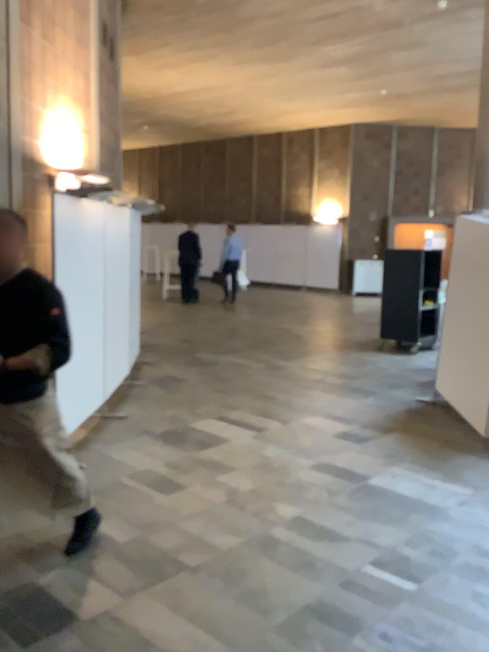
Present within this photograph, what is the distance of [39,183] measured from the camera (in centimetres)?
471

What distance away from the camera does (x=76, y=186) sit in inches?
189

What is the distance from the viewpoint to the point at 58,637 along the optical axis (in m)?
2.73

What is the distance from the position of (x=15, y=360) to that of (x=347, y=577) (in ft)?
6.29

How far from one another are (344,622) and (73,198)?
140 inches

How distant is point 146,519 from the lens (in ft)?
12.5

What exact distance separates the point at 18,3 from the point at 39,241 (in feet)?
5.28

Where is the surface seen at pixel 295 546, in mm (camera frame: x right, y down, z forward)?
(279, 1196, 3535)

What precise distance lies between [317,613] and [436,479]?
183 cm

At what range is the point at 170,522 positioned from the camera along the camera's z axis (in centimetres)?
379

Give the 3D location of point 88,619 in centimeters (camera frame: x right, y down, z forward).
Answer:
(-68, 128, 286)

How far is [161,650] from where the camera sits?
268cm

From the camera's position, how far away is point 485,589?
314 centimetres

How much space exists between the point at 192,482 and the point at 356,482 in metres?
1.12

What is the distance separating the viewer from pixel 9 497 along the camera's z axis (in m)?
3.13

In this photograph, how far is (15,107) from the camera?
4.31 m

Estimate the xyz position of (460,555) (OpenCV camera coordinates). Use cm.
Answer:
(115, 122, 347)
